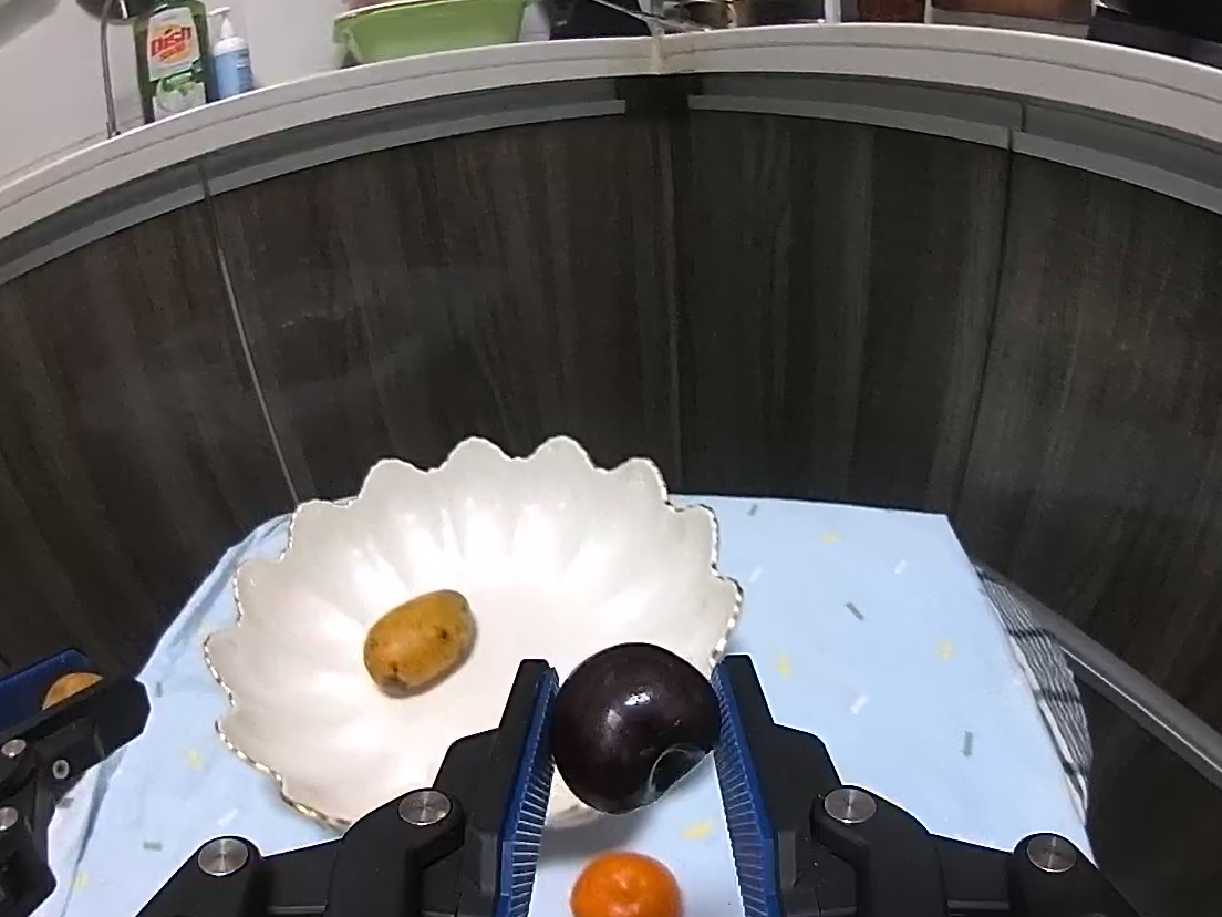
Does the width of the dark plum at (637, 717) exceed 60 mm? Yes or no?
No.

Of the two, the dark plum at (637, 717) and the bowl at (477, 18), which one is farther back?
The bowl.

